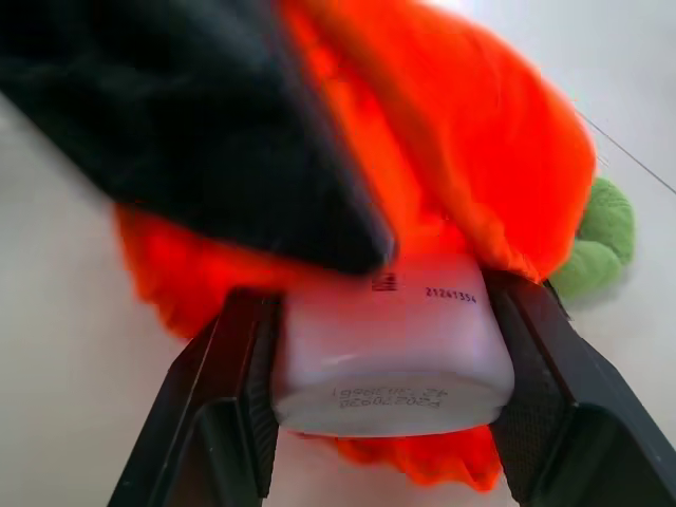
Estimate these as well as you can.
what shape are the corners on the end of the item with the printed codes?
They are rounded.
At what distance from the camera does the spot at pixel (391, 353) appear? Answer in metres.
0.065
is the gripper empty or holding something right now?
It's holding something.
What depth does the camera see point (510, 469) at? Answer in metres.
0.073
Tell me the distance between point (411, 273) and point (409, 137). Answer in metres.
0.024
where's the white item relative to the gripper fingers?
between the two fingers
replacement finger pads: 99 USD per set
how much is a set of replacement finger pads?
99 USD
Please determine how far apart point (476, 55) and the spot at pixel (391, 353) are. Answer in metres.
0.054
